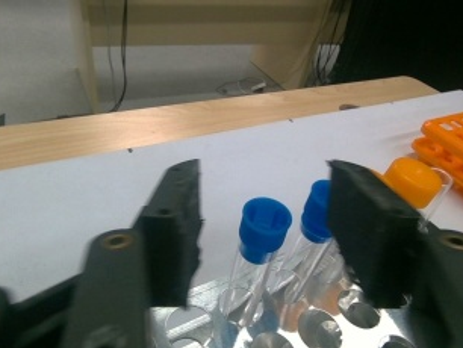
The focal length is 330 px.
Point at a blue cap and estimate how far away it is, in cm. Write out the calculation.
Location: (265, 223)
Opposite edges: (248, 259), (273, 201)
Span in the image = √((273 − 248)² + (259 − 201)²) = 63 px
Real span ≈ 2.2 cm
Distance = focal length × real span / span in the image = 330 × 2.2 / 63 = 11.5 cm
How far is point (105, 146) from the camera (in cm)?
34.8
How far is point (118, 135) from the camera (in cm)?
36.6
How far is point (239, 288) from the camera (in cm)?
14.1
